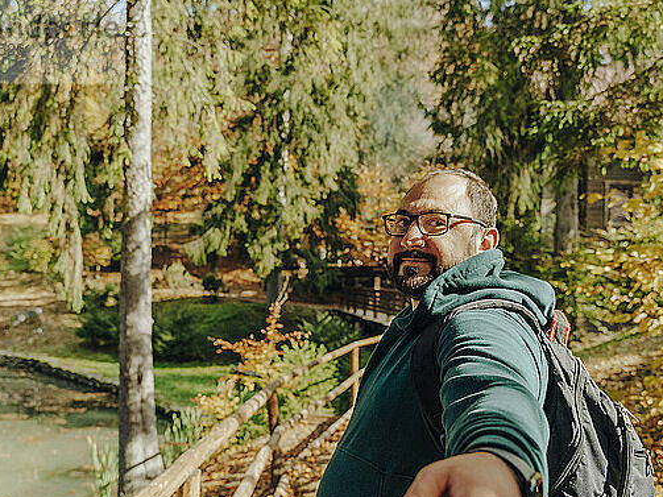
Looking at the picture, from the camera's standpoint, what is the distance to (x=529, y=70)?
11.7 meters

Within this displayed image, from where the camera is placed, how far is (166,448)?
32.0 feet

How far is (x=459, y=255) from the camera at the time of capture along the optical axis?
155 centimetres

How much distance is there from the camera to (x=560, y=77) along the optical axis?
12.8 meters

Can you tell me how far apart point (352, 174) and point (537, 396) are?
58.2 feet

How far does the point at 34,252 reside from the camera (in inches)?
995

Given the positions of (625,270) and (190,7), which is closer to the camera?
(625,270)

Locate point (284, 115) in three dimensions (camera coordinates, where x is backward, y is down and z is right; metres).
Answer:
(-16.59, -3.44, -1.23)

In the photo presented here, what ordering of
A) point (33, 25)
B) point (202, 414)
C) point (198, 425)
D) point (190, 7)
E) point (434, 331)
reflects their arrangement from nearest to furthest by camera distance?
1. point (434, 331)
2. point (33, 25)
3. point (190, 7)
4. point (198, 425)
5. point (202, 414)

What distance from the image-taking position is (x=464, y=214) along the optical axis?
158cm

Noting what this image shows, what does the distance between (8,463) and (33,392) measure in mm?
5990

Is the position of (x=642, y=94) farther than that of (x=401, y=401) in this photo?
Yes

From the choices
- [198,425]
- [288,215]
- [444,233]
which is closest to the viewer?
[444,233]

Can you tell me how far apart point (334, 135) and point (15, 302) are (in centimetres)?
1729

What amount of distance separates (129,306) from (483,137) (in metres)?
8.20

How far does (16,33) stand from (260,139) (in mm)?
10317

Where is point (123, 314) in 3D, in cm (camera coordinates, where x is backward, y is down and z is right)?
(-805, 83, -262)

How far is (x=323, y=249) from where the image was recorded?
20530mm

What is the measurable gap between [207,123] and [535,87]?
8.10 meters

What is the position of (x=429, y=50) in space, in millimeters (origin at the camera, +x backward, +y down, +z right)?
(-26409, -8102, 3995)

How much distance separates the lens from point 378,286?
68.9 ft

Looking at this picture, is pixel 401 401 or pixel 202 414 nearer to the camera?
pixel 401 401

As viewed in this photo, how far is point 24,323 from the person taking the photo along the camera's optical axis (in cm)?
2451
